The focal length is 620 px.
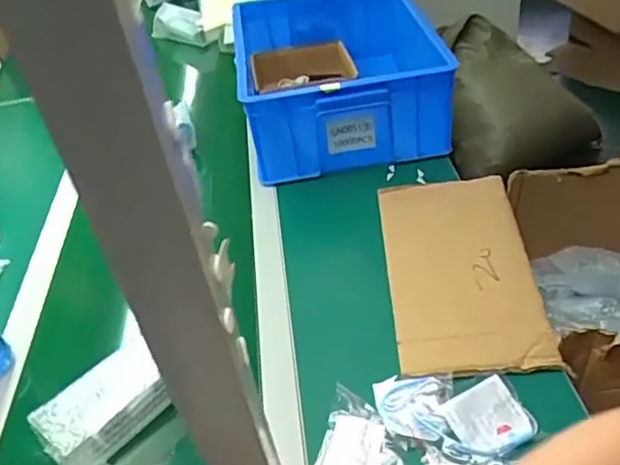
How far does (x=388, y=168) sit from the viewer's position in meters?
1.019

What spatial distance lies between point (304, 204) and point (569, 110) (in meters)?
1.636

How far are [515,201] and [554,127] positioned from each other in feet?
4.841

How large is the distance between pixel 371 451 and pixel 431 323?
0.185 metres

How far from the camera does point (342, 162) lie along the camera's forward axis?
1.031m

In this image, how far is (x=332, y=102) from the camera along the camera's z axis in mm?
940

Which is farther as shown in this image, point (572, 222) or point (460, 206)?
point (572, 222)

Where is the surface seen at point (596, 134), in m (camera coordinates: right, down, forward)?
(1.017, -0.348, 2.170)

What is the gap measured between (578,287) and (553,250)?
0.079 m

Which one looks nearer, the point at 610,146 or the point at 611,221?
the point at 611,221

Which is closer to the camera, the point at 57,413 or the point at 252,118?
the point at 57,413

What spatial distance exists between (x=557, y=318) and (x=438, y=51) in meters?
0.464

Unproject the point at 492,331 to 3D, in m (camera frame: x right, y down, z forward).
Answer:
(0.219, 0.118, 0.729)

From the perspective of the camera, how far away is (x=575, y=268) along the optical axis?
3.308ft

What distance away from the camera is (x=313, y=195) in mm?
1033

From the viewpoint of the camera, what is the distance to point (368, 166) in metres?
1.040

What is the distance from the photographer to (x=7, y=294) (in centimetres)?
93.0

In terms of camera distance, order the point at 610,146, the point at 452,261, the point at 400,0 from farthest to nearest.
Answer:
the point at 610,146 → the point at 400,0 → the point at 452,261

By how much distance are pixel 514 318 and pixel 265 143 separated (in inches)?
19.18

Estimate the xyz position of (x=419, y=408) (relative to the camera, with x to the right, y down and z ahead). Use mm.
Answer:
(117, 188, 649)

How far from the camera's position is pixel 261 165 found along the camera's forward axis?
3.400 feet

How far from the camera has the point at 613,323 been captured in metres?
0.979

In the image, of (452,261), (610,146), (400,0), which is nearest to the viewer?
(452,261)
